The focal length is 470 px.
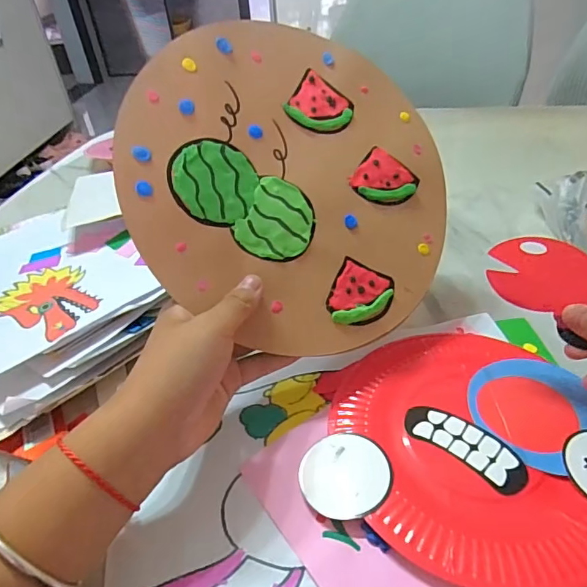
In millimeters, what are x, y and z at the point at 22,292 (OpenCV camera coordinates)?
(-226, -1, 397)

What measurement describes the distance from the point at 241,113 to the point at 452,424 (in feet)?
0.831

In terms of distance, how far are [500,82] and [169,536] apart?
3.691 ft

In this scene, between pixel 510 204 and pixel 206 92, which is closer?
pixel 206 92

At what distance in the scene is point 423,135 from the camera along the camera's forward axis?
1.234 feet

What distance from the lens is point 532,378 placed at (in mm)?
331

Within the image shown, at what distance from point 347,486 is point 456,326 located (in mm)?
165

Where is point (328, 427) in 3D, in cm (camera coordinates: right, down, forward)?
(2.3, 8.8, 31.1)

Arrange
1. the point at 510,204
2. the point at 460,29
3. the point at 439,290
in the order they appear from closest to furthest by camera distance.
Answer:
the point at 439,290 → the point at 510,204 → the point at 460,29

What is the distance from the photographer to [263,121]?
337 mm

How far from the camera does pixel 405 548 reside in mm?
245

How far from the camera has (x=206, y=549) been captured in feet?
0.869

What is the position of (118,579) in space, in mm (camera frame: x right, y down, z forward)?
(-95, 155, 256)

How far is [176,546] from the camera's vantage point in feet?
0.881

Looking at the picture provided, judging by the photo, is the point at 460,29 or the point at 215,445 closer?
the point at 215,445

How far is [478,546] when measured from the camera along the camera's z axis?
246 mm

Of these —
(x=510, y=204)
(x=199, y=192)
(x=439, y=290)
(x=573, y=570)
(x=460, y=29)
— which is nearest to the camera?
(x=573, y=570)

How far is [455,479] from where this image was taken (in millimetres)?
277

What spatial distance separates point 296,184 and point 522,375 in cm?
20.9

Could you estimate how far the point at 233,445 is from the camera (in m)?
0.313

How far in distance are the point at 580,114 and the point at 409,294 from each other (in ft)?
1.772

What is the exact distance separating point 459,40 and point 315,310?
1025mm

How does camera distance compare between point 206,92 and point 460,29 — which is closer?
point 206,92
